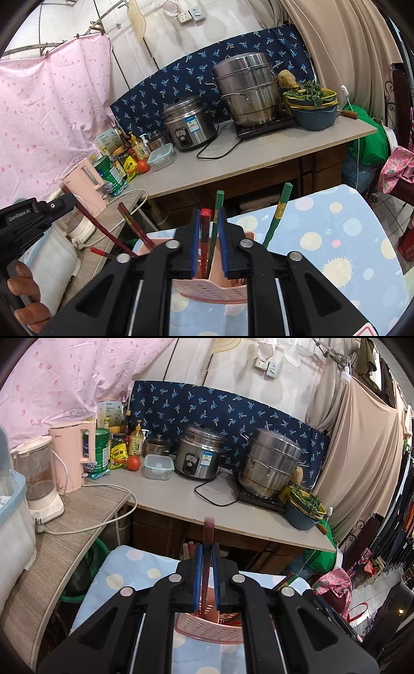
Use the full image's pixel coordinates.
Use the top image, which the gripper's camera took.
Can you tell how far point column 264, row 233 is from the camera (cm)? Its depth is about 32.7 cm.
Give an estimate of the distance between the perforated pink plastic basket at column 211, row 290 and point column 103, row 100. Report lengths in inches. My estimate is 50.1 in.
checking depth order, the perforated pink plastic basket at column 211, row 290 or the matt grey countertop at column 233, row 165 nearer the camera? The perforated pink plastic basket, it seems.
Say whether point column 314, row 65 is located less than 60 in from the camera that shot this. Yep.
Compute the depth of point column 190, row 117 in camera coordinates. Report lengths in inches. It's 29.6 in away.
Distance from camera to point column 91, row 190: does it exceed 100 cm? Nope.
